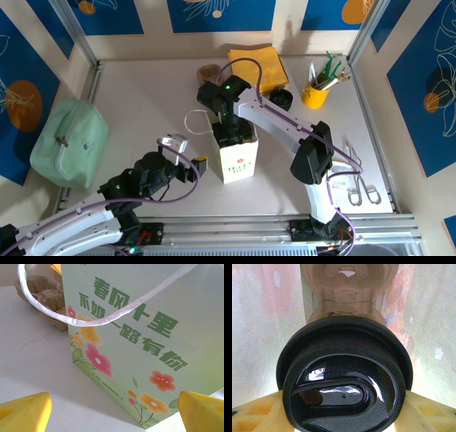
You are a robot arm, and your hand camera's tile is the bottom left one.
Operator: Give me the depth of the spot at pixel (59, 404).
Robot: Estimated at 10.2 in.
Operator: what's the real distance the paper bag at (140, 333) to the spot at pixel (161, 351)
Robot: roughly 1.0 in
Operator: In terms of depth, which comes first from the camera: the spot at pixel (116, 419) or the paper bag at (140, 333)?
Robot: the paper bag at (140, 333)
